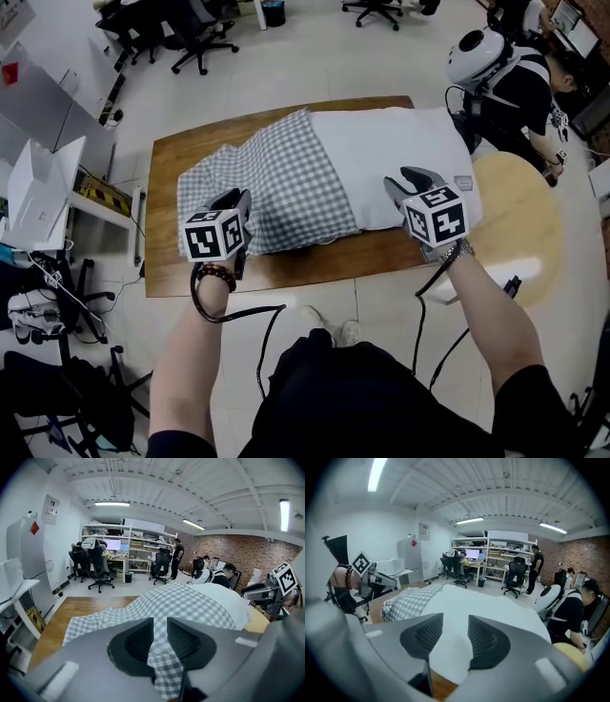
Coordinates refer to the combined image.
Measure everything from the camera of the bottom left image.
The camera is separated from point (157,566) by 242.5 centimeters.
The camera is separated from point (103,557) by 160.9 centimeters.
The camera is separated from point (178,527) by 373.6 centimeters.
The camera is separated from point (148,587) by 233.3 centimeters.
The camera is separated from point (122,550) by 246.1 centimeters.
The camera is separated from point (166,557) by 230.8 centimeters.
